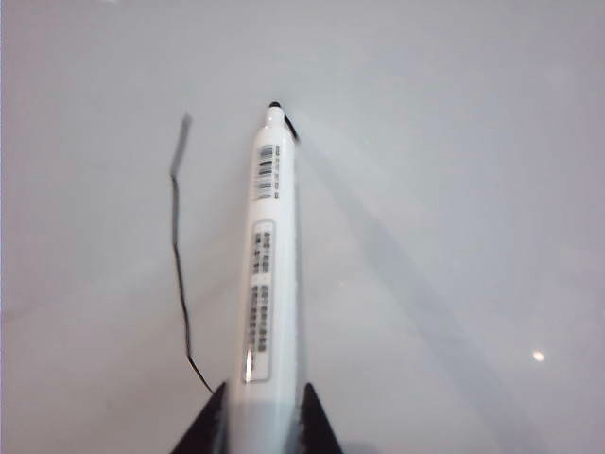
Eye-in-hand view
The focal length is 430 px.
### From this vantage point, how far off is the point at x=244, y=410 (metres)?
0.086 m

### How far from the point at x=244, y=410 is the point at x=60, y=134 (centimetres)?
19.7 cm

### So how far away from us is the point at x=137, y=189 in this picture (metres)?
0.210 m

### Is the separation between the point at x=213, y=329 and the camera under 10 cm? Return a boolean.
False

